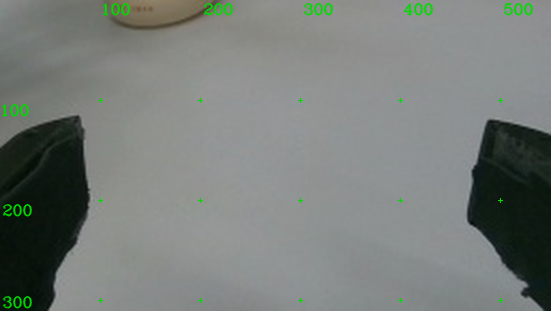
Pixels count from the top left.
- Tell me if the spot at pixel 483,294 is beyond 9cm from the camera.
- Yes.
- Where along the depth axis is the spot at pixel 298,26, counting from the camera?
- About 34.3cm from the camera.
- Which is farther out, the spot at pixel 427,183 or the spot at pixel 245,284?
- The spot at pixel 427,183 sits farther back.
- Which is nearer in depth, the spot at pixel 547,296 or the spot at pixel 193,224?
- The spot at pixel 547,296 is nearer the lens.
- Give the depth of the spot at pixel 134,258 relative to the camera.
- 20.0cm from the camera.
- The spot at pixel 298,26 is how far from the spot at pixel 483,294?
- 22.7cm
